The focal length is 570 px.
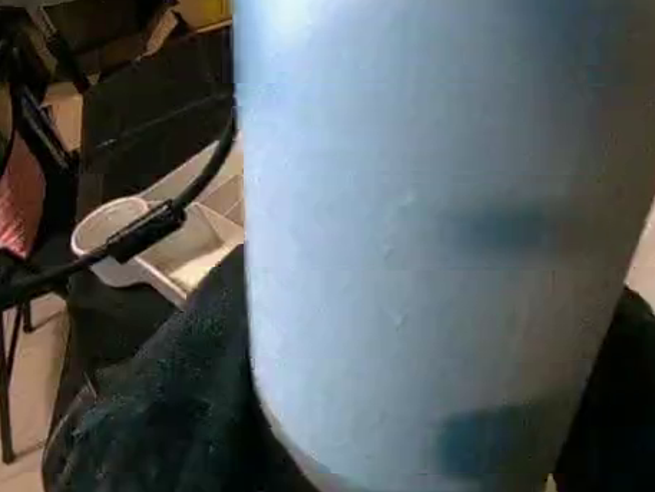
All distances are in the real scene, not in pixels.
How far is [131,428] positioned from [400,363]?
29 millimetres

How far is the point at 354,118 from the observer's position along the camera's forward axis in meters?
0.047

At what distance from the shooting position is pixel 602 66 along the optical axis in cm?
4.2

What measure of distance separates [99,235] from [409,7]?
39.0 centimetres

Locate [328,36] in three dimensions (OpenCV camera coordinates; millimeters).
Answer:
(0, -17, 44)

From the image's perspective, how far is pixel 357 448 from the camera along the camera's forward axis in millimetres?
65

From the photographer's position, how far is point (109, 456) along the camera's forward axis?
59mm

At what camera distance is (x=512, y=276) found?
0.172ft

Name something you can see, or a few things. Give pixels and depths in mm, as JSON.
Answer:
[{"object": "leg", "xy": [473, 164], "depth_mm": 46}]

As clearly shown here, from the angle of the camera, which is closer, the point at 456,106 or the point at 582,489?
the point at 456,106

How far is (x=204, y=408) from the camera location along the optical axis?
6.4cm

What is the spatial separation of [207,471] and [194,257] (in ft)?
1.050

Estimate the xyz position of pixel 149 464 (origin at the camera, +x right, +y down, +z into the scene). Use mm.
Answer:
(-18, 22, 59)

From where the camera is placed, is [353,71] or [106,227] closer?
[353,71]

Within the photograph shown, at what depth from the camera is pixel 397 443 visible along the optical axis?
63mm

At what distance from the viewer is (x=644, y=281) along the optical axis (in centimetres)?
22.5
